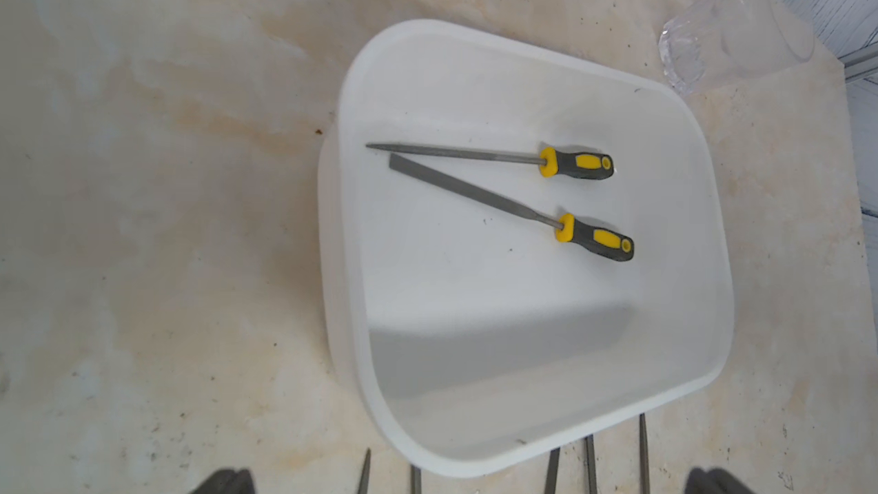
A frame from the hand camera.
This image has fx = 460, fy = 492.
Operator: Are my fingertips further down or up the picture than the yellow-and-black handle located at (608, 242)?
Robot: down
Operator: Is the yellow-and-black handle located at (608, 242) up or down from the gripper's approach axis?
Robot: down
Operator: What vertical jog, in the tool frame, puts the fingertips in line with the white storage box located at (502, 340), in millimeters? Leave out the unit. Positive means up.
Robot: -89
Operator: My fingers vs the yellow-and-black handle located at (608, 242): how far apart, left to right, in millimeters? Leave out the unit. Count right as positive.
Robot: +102
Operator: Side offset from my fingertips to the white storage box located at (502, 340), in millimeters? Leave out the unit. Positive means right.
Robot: +30
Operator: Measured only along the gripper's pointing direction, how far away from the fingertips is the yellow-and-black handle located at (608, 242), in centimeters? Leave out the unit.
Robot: 19.2
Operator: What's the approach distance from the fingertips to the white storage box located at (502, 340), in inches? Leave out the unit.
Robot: 5.4
